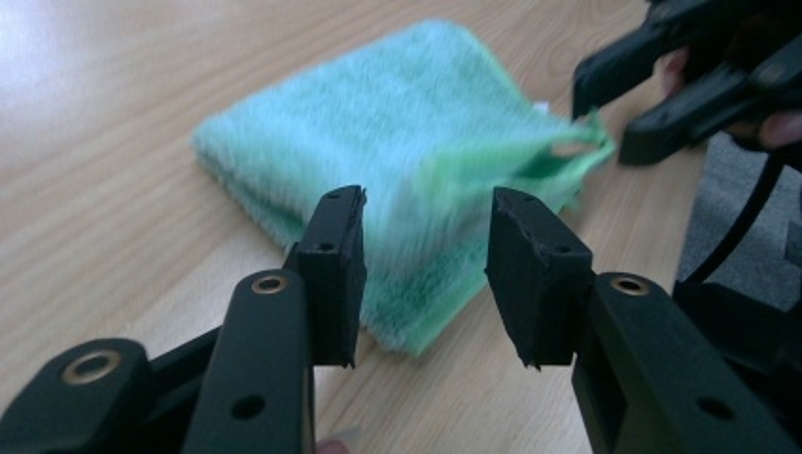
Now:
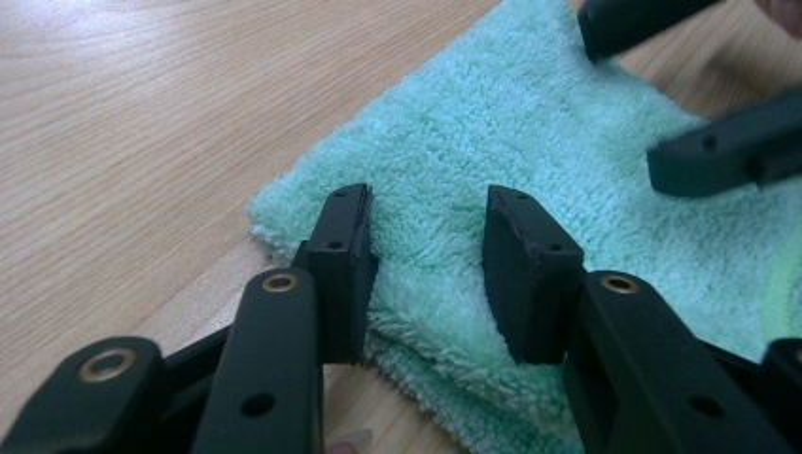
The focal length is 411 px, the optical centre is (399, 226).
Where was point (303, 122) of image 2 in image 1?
[182, 63]
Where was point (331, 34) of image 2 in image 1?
[208, 18]
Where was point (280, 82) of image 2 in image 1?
[168, 41]
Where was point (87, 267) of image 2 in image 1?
[20, 129]
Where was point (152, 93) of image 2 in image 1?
[73, 43]
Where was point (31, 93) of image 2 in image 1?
out of view
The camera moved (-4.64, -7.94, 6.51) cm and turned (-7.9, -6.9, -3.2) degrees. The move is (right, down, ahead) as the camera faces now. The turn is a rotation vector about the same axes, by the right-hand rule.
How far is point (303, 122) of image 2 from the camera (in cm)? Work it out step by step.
Same point in image 1: (182, 63)
Lens distortion: small
With the camera's turn undone = (182, 63) rotated by (7.9, 6.9, 3.2) degrees = (241, -7)
Shift in y = -7 - 122 = -129 px
Pixels from centre = -7 - 226 = -233 px
Depth = (focal length * move down - pixels from centre * move ahead) / shift = (411 * (-7.94) - (-233) * 6.51) / (-129) = (-3263.34 - (-1516.83)) / (-129) = -1746.51 / (-129) = 13.5 cm
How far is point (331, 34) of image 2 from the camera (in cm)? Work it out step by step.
Same point in image 1: (208, 18)
Lens distortion: small
With the camera's turn undone = (208, 18) rotated by (7.9, 6.9, 3.2) degrees = (266, -56)
Shift in y = -56 - 34 = -90 px
Pixels from centre = -56 - 226 = -282 px
Depth = (focal length * move down - pixels from centre * move ahead) / shift = (411 * (-7.94) - (-282) * 6.51) / (-90) = (-3263.34 - (-1835.82)) / (-90) = -1427.52 / (-90) = 15.9 cm
